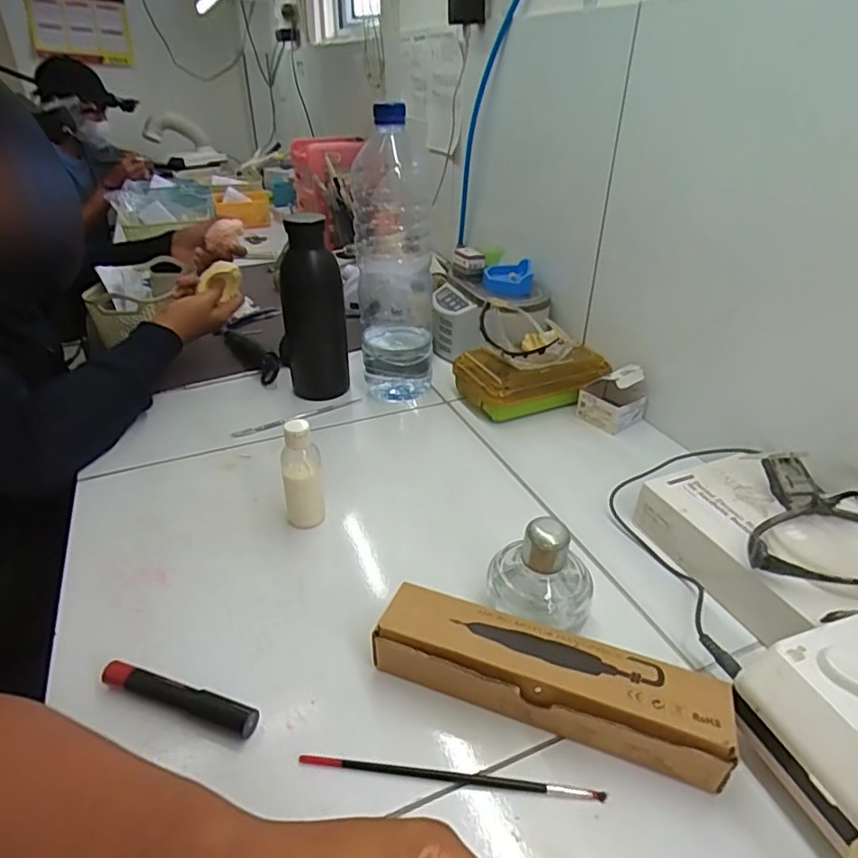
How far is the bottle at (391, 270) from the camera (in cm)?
66.6
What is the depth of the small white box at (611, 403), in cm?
64.5
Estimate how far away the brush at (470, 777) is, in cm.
32.4
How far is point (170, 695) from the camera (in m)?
0.351
